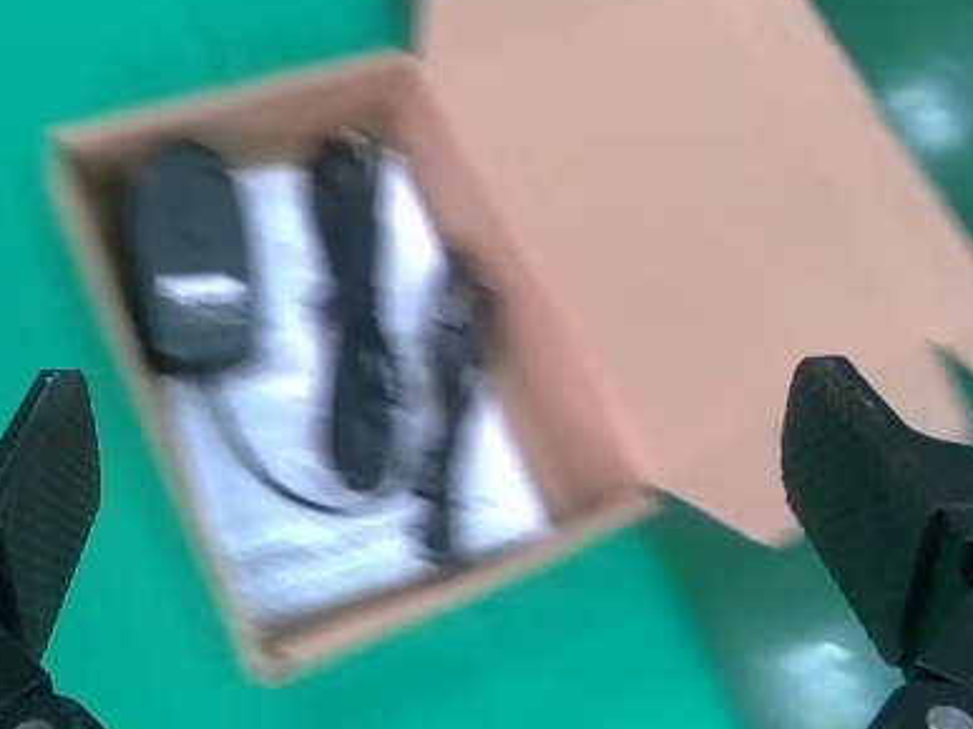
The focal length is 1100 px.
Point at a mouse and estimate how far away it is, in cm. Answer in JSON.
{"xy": [192, 255], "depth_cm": 47.0}
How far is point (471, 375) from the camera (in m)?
0.524
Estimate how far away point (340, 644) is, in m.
0.441
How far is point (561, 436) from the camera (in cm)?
51.7
